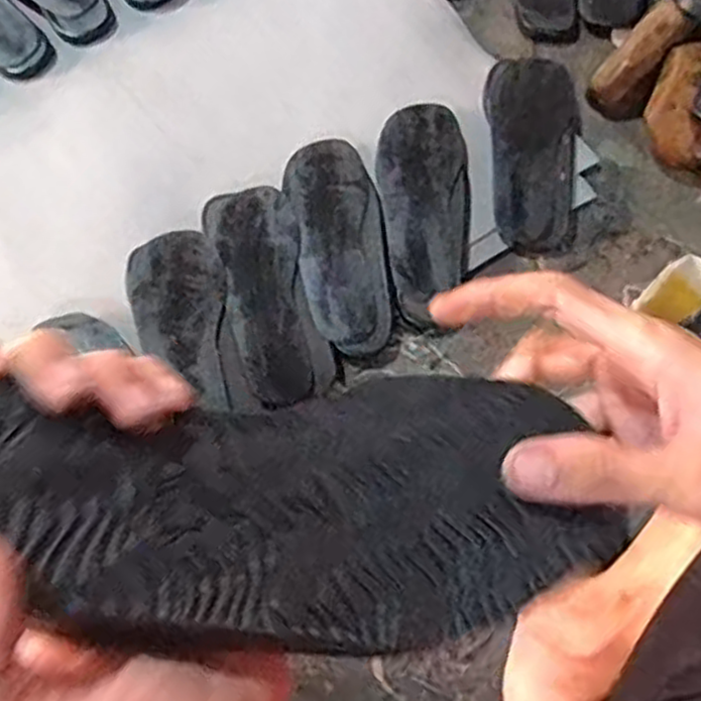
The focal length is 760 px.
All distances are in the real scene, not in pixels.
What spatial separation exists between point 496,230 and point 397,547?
1.892ft

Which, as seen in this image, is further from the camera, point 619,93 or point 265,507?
point 619,93

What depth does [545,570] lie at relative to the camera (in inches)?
11.61

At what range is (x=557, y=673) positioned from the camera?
0.594m

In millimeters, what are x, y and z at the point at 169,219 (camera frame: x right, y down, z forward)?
(-187, -136, 762)

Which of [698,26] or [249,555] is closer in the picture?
[249,555]

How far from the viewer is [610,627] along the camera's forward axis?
573 millimetres

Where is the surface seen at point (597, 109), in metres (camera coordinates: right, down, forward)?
(0.280, -0.275, 0.872)

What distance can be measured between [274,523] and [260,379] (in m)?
0.454

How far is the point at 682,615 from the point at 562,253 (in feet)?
1.361

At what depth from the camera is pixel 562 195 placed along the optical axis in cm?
82.1

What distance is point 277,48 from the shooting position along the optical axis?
89.0 cm

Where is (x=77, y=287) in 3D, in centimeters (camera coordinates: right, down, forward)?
(-26.3, -6.0, 70.5)

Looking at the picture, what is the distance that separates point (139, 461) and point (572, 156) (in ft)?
2.395

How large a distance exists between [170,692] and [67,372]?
0.094 meters

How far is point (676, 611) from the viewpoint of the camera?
50.1cm

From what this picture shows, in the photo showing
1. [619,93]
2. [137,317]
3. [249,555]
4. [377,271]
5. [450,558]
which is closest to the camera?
[249,555]

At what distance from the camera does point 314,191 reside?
0.787 m

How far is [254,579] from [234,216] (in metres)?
0.576

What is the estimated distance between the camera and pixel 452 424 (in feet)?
1.043

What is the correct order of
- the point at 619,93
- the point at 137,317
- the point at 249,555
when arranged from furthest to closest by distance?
1. the point at 619,93
2. the point at 137,317
3. the point at 249,555

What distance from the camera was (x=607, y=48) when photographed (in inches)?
35.76

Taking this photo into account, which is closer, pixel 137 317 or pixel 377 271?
pixel 137 317
